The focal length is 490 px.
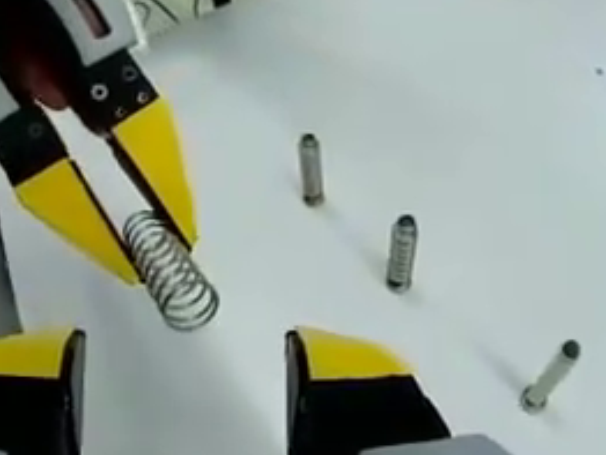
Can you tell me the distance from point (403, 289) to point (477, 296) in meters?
0.049

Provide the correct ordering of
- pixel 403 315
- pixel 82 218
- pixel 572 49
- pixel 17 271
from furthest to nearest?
pixel 572 49
pixel 17 271
pixel 403 315
pixel 82 218

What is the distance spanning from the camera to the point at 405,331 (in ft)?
0.944

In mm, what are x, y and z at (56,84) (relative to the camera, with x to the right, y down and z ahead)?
(-92, -53, 162)

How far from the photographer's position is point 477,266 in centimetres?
31.4

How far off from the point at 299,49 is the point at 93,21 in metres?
0.424

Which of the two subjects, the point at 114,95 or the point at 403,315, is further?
the point at 403,315

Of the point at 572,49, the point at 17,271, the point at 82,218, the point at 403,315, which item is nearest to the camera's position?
the point at 82,218

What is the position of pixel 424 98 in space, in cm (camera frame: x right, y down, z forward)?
(11.9, -11.6, 44.8)

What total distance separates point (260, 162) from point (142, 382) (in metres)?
0.207

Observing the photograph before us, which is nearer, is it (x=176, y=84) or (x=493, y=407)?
(x=493, y=407)

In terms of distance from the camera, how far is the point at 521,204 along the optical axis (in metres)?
0.346

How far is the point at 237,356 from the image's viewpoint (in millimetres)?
284

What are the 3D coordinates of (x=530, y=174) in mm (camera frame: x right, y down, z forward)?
(185, -32, 364)

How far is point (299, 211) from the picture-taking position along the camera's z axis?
363 mm

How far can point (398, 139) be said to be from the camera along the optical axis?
1.344 ft

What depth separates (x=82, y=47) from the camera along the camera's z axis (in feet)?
0.456

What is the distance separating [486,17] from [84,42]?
21.93 inches

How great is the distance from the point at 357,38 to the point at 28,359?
0.535 m

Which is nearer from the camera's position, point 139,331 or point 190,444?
point 190,444

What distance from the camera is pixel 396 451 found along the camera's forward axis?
0.070 meters

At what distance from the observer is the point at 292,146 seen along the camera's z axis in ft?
1.367

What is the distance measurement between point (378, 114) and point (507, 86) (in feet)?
0.471
